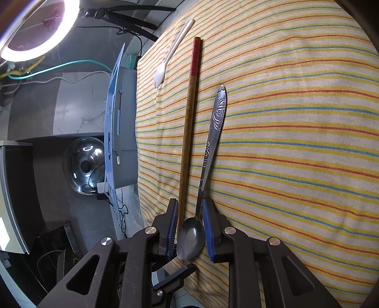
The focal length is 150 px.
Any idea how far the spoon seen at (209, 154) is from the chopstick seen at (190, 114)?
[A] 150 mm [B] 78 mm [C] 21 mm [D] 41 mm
D
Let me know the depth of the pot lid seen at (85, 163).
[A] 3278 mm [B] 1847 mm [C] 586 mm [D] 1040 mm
C
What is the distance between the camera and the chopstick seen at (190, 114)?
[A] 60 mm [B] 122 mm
B
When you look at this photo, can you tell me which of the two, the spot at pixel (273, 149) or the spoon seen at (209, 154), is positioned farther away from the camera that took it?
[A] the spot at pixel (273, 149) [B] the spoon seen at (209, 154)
B
